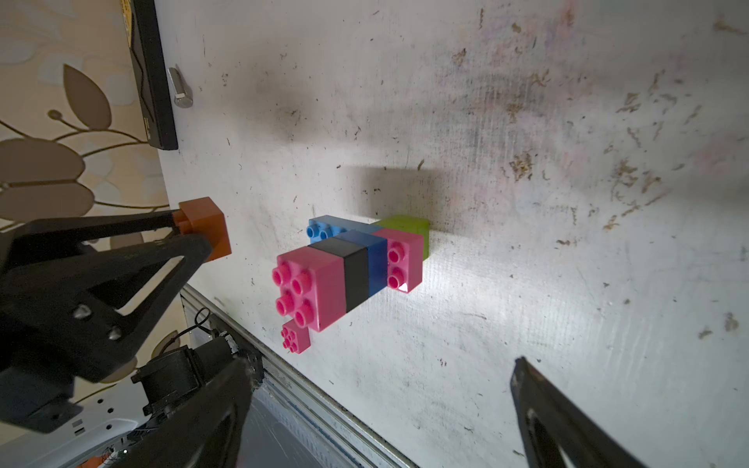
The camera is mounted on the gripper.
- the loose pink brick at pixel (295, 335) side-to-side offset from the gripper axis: Left 11.3 cm.
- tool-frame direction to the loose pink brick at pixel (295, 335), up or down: Down.
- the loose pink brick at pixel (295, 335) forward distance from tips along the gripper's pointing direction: 18.0 cm.
